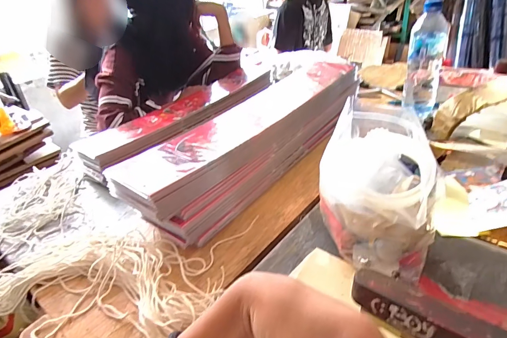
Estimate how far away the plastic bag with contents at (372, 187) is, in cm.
38.8
